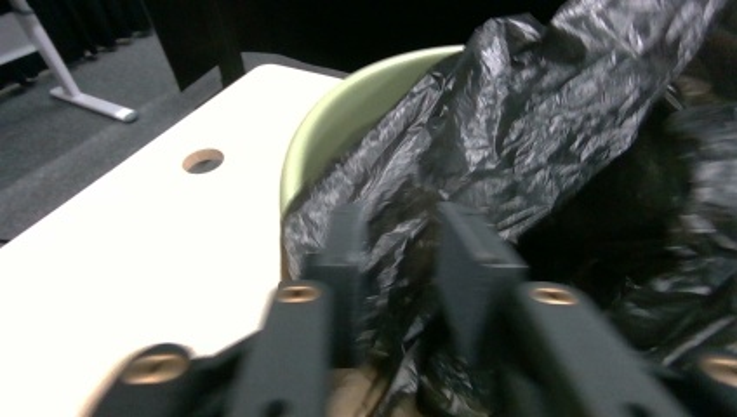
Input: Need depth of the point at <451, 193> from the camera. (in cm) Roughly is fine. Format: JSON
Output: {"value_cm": 13}
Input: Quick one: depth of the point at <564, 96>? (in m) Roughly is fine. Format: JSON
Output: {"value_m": 0.15}
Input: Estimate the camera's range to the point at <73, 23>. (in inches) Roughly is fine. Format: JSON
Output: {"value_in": 78}
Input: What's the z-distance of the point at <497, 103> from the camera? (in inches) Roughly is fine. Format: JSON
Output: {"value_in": 6}
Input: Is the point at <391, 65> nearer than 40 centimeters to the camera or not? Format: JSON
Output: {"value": true}
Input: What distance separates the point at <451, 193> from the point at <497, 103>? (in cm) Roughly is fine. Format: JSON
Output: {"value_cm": 5}
